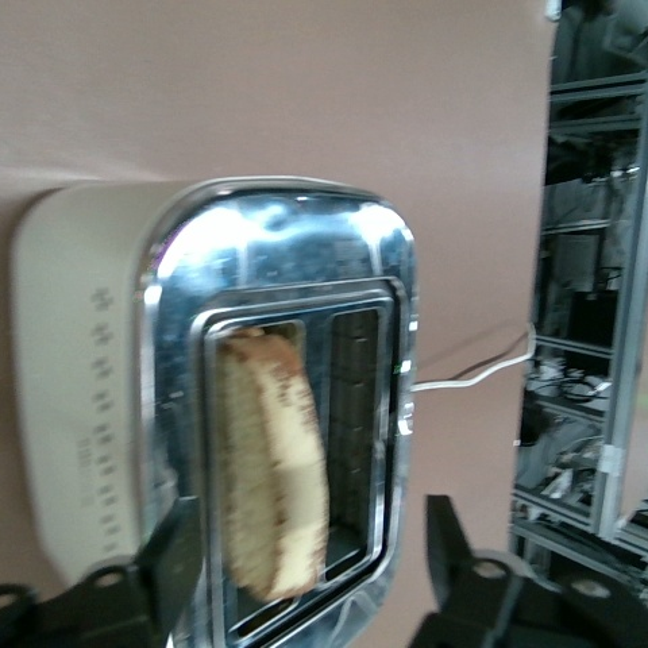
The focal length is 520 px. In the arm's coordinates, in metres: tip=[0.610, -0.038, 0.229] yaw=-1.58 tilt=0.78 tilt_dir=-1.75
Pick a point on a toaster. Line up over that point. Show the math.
Toaster: pixel (76, 405)
Where the gripper would land: (267, 487)
Error right in the image ≈ -0.031 m
Error up in the image ≈ 0.012 m
Image right, in the arm's axes = (cos(yaw), sin(yaw)) = (cos(-1.58), sin(-1.58)) = (-0.009, -1.000)
Image up, in the arm's axes = (-sin(yaw), cos(yaw)) = (1.000, -0.009)
Move = error right × image right + error up × image up = -0.031 × (-0.009, -1.000) + 0.012 × (1.000, -0.009) = (0.012, 0.031) m
New position = tip + move = (0.610, -0.038) + (0.012, 0.031) = (0.622, -0.007) m
Distance to move = √(0.012² + 0.031²) = 0.033 m
Lined up to begin with (within 0.02 m)? 0.033 ≥ 0.02, so no
